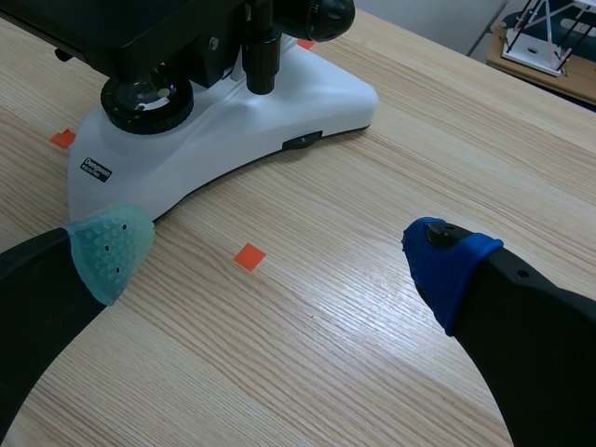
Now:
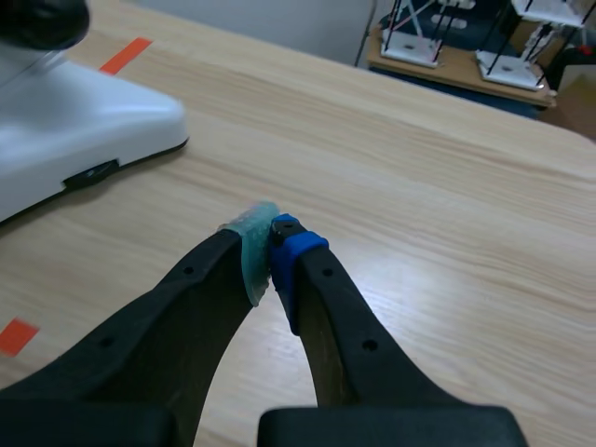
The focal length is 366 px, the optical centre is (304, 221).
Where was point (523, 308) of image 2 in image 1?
out of view
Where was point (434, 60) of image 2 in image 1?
[558, 68]
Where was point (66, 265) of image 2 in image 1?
[280, 210]
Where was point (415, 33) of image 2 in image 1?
[545, 38]
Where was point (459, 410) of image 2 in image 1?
on the gripper
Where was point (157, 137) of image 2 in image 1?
[354, 117]
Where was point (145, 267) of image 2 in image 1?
[340, 223]
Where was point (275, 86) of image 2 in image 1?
[438, 84]
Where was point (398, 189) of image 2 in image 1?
[546, 197]
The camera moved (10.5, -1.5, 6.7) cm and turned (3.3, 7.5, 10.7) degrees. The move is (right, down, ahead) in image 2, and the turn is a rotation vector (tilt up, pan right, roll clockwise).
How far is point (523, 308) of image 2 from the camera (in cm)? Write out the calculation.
Same point in image 1: out of view, so can't triangulate
Depth by eye: about 27.7 cm
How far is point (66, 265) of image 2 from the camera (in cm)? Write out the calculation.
Same point in image 1: (280, 210)
Lens distortion: small
Without the rotation = (280, 210) rotated by (-3.3, -7.5, -10.7) degrees = (232, 240)
Disparity in x = 232 - 66 = 166 px
Pixels from centre = 232 - 304 = -72 px
Depth = (focal length * move right - pixels from centre * move ahead) / disparity = (366 * 10.5 - (-72) * 6.7) / 166 = (3843 - (-482.4)) / 166 = 4325.4 / 166 = 26.1 cm
